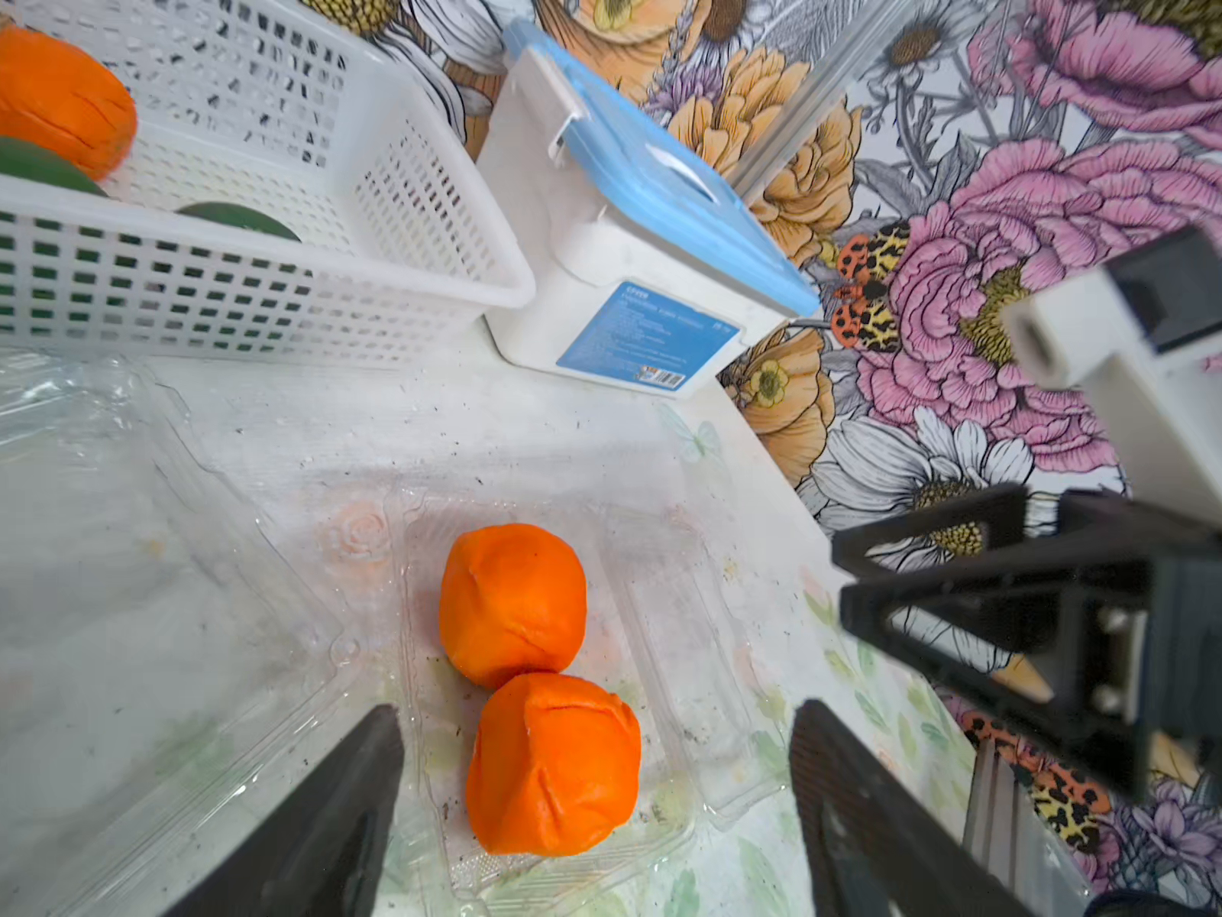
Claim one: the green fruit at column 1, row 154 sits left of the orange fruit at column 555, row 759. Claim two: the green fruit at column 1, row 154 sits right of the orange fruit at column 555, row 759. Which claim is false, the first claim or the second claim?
the second claim
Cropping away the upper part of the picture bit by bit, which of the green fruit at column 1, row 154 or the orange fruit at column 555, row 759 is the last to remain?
the orange fruit
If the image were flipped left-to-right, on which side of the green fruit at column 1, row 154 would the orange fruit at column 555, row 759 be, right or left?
left
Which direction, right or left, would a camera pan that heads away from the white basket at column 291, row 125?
right
